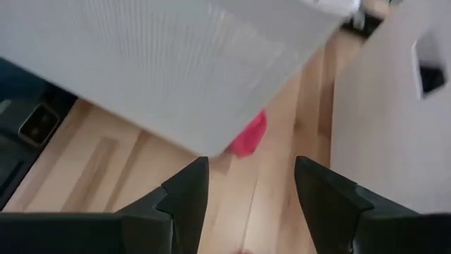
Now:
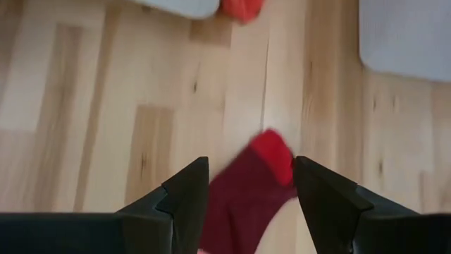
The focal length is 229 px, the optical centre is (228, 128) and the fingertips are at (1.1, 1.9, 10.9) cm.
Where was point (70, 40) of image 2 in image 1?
[107, 151]
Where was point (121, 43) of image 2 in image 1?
[143, 160]
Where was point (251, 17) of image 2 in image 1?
[247, 154]
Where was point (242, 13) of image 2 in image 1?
[240, 150]
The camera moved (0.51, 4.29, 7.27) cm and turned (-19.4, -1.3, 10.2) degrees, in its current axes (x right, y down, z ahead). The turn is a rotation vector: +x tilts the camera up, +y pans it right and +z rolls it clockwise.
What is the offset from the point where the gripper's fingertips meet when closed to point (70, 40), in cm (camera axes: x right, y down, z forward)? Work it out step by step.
Same point in image 1: (107, 151)
Lens distortion: small
With the camera's turn undone = (107, 151) rotated by (19.4, 1.3, -10.2) degrees = (112, 94)
Disparity in y = 94 − 40 = 54 px
Pixels from centre = 94 − 128 = -34 px
Depth = (focal length × move down − pixels from centre × move ahead) ÷ disparity = (229 × 4.29 − (-34) × 7.27) ÷ 54 = (982.41 − (-247.18)) ÷ 54 = 1229.59 ÷ 54 = 22.8 cm
Right of the camera ≈ -15.9 cm
Down from the camera ≈ -8.9 cm
From the fingertips = (right, down, depth) − fingertips = (-15.9, -8.9, 22.8) − (1.1, 1.9, 10.9) = (-17.0, -10.8, 11.9) cm
Would closing now pinch that exact spot? no
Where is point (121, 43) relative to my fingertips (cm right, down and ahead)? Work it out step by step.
Same point in image 1: (143, 160)
Lens distortion: small
With the camera's turn undone = (143, 160) rotated by (19.4, 1.3, -10.2) degrees = (149, 96)
Disparity in y = 96 − 43 = 53 px
Pixels from centre = 96 − 128 = -32 px
Depth = (focal length × move down − pixels from centre × move ahead) ÷ disparity = (229 × 4.29 − (-32) × 7.27) ÷ 53 = (982.41 − (-232.64)) ÷ 53 = 1215.05 ÷ 53 = 22.9 cm
Right of the camera = (x − centre x) × depth ÷ focal length = (121 − 228) × 22.9 ÷ 229 = -10.7 cm
Down from the camera = (y − centre y) × depth ÷ focal length = (43 − 128) × 22.9 ÷ 229 = -8.5 cm
From the fingertips = (right, down, depth) − fingertips = (-10.7, -8.5, 22.9) − (1.1, 1.9, 10.9) = (-11.8, -10.4, 12.0) cm
Would closing now pinch that exact spot? no
